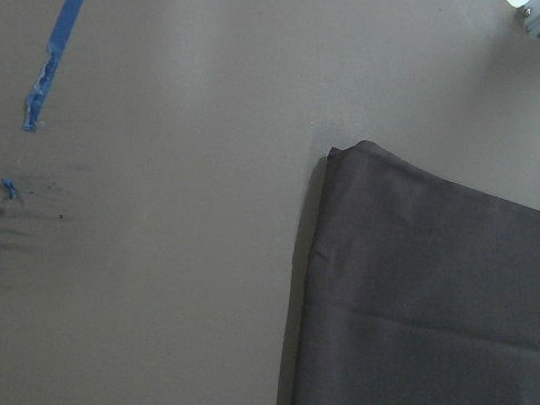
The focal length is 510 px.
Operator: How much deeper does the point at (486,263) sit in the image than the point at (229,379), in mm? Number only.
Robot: 87
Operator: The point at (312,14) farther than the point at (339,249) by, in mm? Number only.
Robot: 58
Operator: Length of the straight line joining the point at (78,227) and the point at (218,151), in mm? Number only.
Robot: 96
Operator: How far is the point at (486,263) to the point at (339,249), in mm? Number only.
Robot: 118
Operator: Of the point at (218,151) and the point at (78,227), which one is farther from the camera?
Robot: point at (218,151)
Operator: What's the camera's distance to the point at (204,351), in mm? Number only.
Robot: 284
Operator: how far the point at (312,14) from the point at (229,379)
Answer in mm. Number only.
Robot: 268
